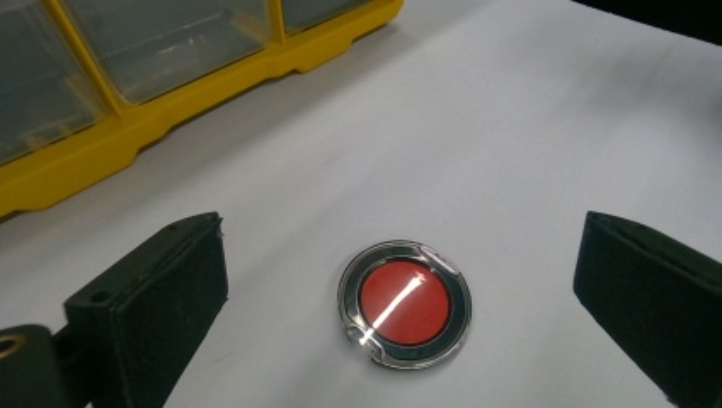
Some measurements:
Quick check: width of the round compact at (x=404, y=300)?
a. 3 centimeters
b. 6 centimeters
c. 1 centimeter
d. 12 centimeters
Answer: b.
Depth to the round compact at (x=404, y=300), please.
a. 34 centimeters
b. 70 centimeters
c. 17 centimeters
d. 8 centimeters
Answer: c.
